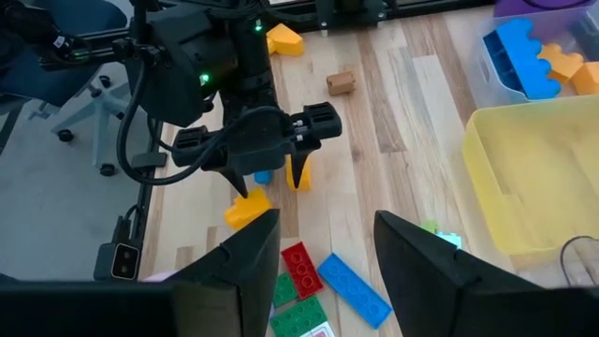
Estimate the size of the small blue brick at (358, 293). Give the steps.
Actual span ≈ 9.7 cm
Opposite edges: (324, 261), (385, 319)
Span in the image = √((385 - 324)² + (319 - 261)²) = 84 px
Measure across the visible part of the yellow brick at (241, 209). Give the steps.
Actual span ≈ 6.4 cm
Opposite edges: (226, 221), (264, 194)
Span in the image = √((264 - 226)² + (221 - 194)²) = 47 px
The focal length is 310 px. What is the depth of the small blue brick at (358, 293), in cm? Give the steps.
Depth = focal length · actual span / span in the image = 310 · 9.7 / 84 = 35.8 cm
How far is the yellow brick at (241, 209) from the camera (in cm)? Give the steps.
Depth = focal length · actual span / span in the image = 310 · 6.4 / 47 = 42.2 cm
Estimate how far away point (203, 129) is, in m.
0.34
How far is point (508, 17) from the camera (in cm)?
45.8
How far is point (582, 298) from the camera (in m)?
0.04
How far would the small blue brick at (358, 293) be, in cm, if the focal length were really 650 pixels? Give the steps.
Depth = focal length · actual span / span in the image = 650 · 9.7 / 84 = 75.1 cm
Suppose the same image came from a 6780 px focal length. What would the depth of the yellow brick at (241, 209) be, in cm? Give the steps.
Depth = focal length · actual span / span in the image = 6780 · 6.4 / 47 = 923.2 cm
